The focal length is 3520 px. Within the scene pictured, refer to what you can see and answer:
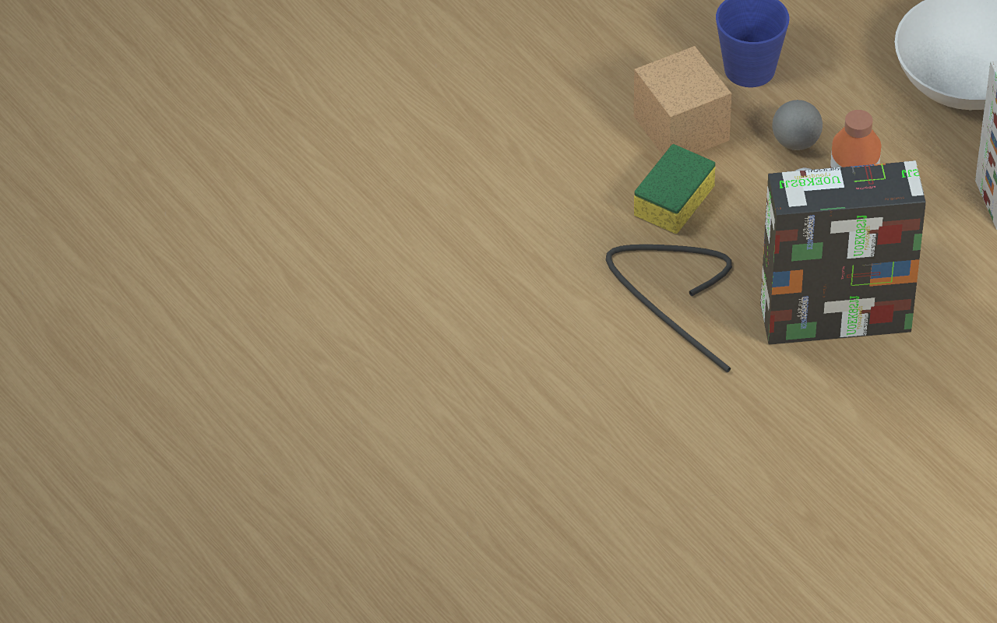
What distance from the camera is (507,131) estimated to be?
4.011 metres

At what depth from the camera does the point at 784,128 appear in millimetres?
3948

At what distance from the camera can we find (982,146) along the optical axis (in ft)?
12.774

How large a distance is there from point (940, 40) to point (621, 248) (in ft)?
1.595

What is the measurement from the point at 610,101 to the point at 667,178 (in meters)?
0.173

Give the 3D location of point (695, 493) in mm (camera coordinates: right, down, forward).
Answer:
(206, 190, 3671)

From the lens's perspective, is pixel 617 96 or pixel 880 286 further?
pixel 617 96

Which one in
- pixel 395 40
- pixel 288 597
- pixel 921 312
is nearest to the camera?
pixel 288 597

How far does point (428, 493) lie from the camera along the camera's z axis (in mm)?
3677

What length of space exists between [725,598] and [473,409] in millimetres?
360

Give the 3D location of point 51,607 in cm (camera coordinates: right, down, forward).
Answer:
(-45.5, 30.2, 359.0)

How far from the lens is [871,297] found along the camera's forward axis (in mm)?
3756

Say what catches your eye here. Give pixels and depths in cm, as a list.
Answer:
- sponge (674, 188): 389.5 cm
- cup (751, 39): 407.1 cm

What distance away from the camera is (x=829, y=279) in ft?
12.225

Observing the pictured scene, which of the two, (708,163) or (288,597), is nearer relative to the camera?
(288,597)

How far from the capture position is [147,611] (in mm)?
3585

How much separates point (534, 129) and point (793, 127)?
0.974 feet

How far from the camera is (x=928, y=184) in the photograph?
12.949ft
